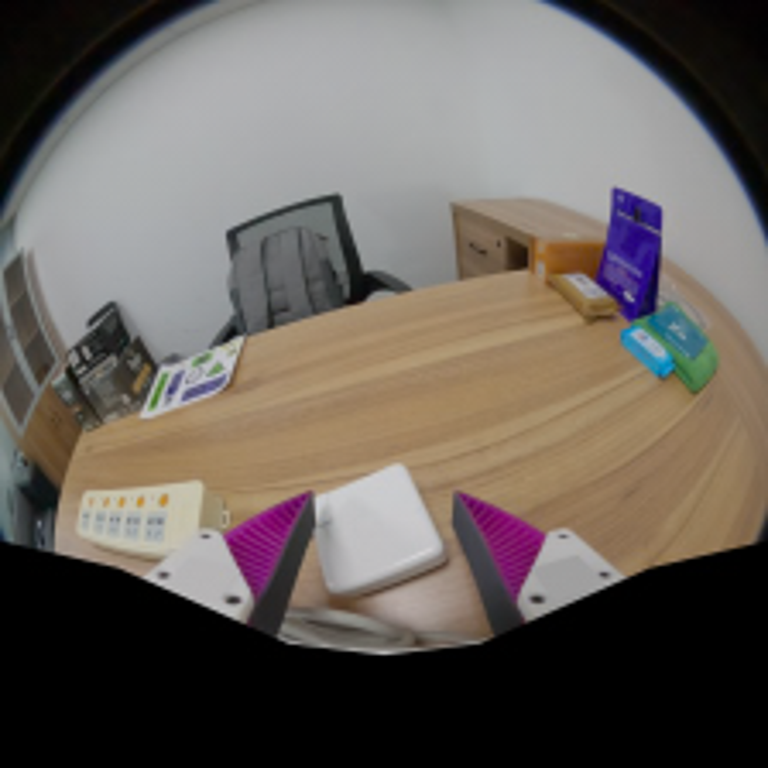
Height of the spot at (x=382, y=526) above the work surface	2.8 cm
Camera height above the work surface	21.4 cm
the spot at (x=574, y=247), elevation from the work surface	6.6 cm
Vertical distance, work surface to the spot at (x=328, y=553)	2.5 cm
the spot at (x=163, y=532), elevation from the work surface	3.3 cm
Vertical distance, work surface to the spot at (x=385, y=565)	2.9 cm
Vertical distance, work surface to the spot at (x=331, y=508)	2.5 cm
